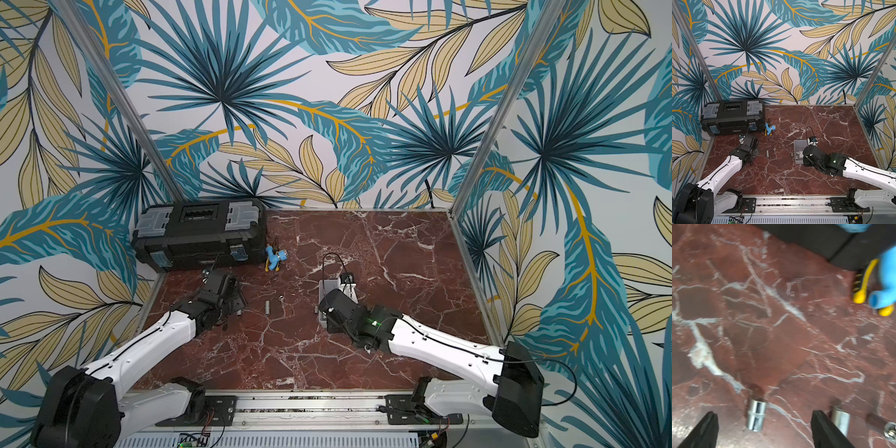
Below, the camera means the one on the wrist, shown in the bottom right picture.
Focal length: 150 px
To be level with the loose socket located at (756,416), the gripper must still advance 3.6 cm.
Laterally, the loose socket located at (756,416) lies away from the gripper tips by 0.7 cm left.
